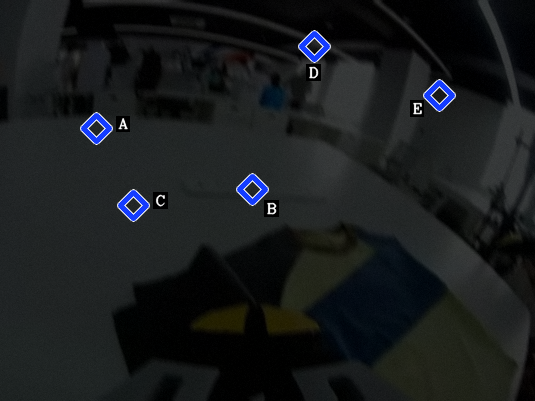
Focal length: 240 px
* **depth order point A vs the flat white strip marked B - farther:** point A
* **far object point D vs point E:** point D
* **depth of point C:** 1ft
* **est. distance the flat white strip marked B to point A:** 2ft
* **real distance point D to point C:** 23ft
